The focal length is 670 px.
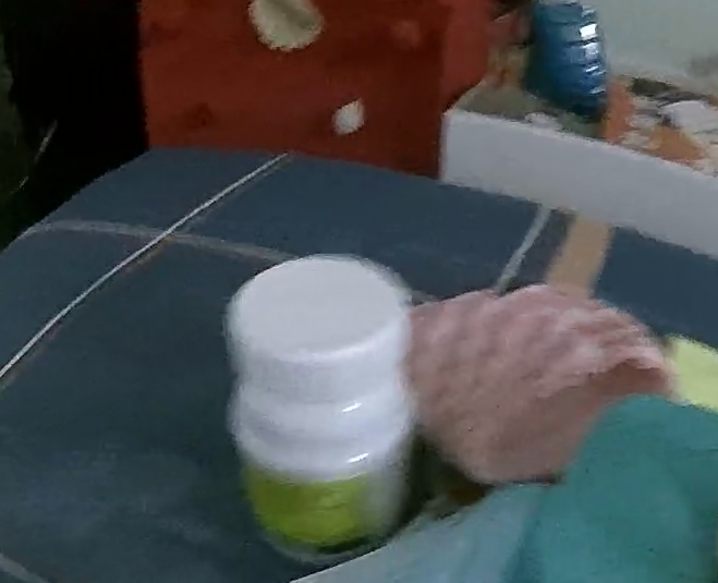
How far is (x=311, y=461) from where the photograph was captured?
187 millimetres

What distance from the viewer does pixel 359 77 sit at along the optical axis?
495 mm

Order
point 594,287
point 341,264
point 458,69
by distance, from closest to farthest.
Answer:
point 341,264, point 594,287, point 458,69

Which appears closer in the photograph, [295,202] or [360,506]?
[360,506]

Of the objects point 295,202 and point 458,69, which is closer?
point 295,202

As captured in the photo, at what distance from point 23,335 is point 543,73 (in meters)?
0.549

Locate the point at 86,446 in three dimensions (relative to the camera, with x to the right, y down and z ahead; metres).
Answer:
(-0.113, 0.056, 0.254)

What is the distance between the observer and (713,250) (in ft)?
1.353

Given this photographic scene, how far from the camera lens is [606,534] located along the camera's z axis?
141 mm

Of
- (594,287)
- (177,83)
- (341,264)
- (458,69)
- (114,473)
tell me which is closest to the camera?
(341,264)

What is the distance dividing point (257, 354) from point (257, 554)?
0.081 metres

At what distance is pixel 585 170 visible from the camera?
438 mm

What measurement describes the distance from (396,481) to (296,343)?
6.7 cm

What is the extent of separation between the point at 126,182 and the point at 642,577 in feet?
1.406

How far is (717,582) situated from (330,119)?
45.5cm

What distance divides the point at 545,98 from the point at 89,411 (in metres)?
0.555

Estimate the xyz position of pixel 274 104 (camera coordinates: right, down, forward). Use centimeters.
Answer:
(-7.2, -15.6, 53.4)

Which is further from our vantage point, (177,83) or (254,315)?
(177,83)

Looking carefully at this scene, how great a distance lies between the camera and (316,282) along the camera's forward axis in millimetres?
195

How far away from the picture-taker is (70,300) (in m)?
0.339

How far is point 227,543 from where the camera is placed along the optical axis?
21.7 cm

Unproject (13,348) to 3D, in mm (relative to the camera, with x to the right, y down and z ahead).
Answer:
(-176, 17, 309)

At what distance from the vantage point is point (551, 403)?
0.197 metres
